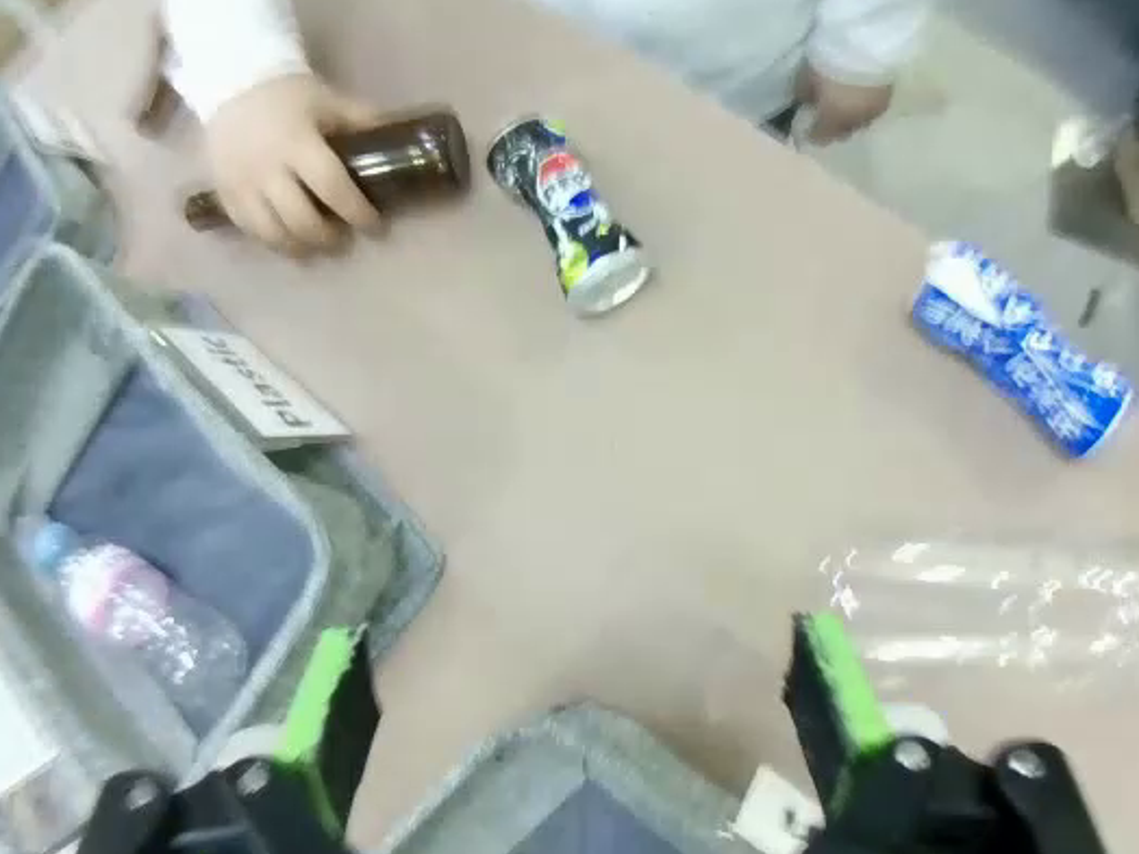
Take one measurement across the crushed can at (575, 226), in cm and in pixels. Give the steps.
True size ≈ 12.0 cm
Opposite edges: (513, 124), (623, 304)
Size in the image = sqrt((623 - 513)^2 + (304 - 124)^2) = 211 px
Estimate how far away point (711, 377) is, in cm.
41.5
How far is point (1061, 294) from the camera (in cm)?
121.5
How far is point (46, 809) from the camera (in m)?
0.517
